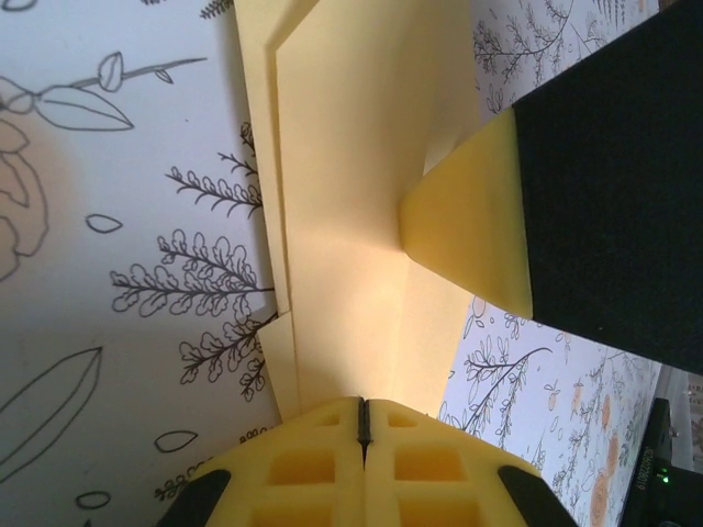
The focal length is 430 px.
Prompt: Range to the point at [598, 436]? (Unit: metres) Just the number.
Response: 0.263

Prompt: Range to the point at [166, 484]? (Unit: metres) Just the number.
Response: 0.070

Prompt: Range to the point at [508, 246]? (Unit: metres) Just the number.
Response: 0.072

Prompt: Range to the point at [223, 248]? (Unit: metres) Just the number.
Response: 0.077

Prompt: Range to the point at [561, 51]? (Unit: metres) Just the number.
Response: 0.210

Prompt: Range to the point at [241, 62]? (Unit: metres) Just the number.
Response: 0.080

